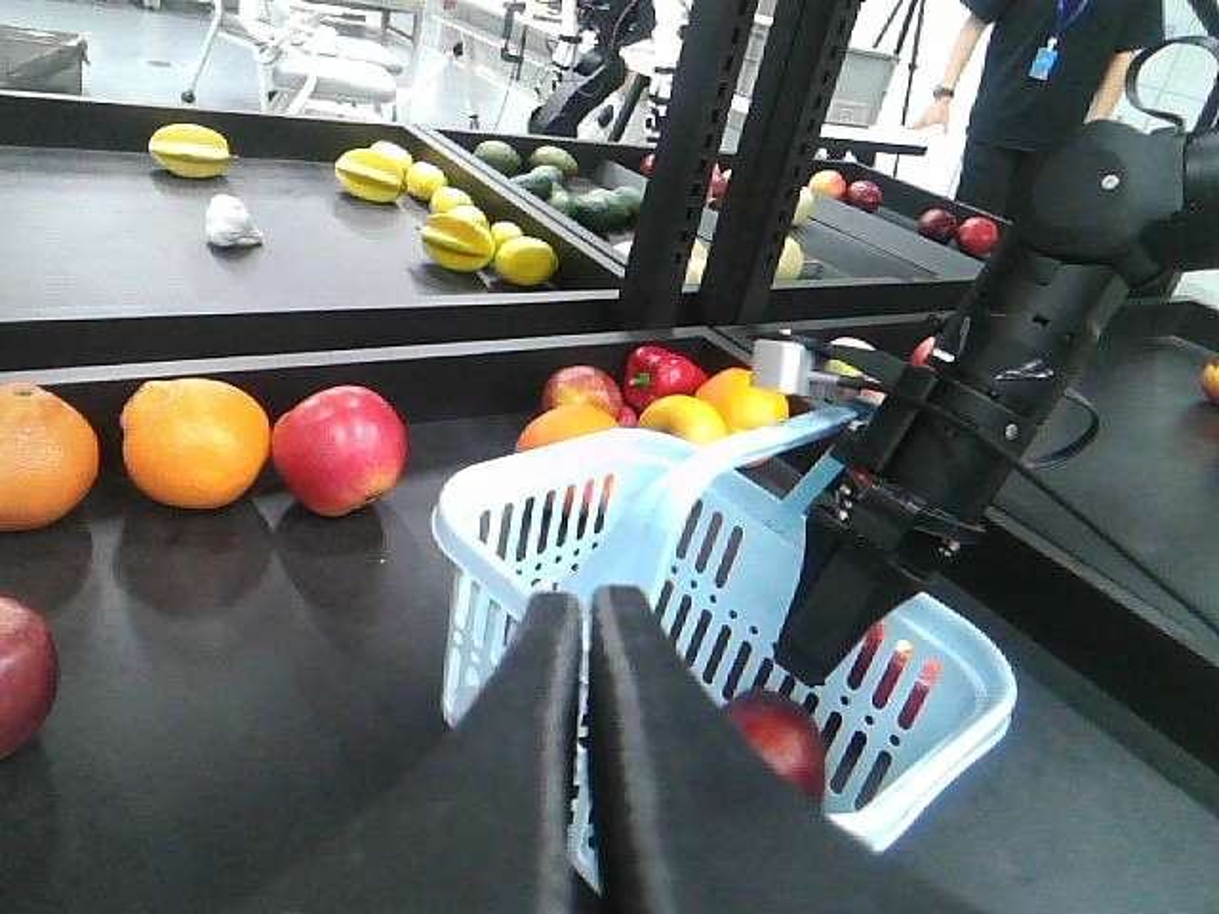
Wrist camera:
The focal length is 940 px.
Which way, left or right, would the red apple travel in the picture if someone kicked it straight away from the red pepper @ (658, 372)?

Left

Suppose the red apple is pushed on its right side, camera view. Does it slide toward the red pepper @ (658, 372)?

No

